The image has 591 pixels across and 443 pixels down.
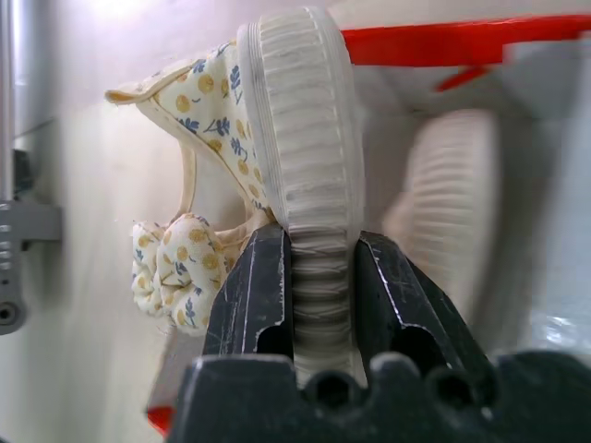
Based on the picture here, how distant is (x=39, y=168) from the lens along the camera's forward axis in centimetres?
39.0

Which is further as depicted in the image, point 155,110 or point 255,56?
point 155,110

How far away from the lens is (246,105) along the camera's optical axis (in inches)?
3.39

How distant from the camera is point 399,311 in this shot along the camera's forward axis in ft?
0.21

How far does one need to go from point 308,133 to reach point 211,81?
3.8 centimetres

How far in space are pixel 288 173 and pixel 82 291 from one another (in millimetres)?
307

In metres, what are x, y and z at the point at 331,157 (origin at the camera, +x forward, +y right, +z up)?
(0.081, 0.009, 0.014)

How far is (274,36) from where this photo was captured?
0.09 metres

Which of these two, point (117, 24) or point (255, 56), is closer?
point (255, 56)

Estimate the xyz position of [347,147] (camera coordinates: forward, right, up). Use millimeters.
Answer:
(82, 13, 16)

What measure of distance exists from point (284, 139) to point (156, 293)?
78mm

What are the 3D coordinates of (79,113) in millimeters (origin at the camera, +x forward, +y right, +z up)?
(360, -210, 106)

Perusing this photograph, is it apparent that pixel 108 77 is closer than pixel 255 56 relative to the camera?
No

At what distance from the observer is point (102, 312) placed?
29.9cm

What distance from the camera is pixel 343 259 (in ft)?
0.27

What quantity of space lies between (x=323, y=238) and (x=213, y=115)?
53mm

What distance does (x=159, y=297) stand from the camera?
12.7 cm

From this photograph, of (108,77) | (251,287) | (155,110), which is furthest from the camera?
(108,77)

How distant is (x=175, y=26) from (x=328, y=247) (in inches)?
11.27

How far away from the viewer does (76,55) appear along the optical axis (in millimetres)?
375

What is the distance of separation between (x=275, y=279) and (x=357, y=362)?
0.112 feet

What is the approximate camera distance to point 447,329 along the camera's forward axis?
0.06m

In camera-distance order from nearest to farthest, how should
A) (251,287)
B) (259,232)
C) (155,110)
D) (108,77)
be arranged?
(251,287)
(259,232)
(155,110)
(108,77)
